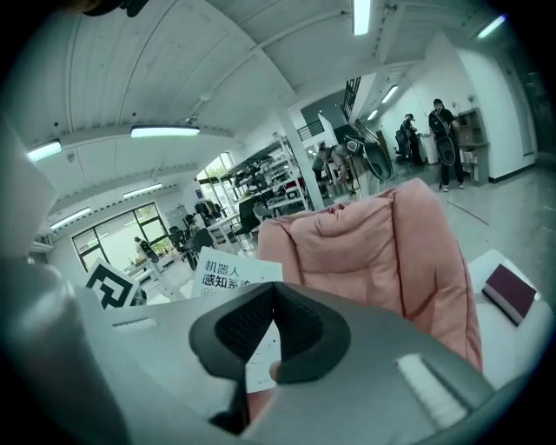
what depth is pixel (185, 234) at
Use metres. 2.54 m
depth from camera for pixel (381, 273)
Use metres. 0.33 m
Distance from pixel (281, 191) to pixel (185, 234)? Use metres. 2.36 m
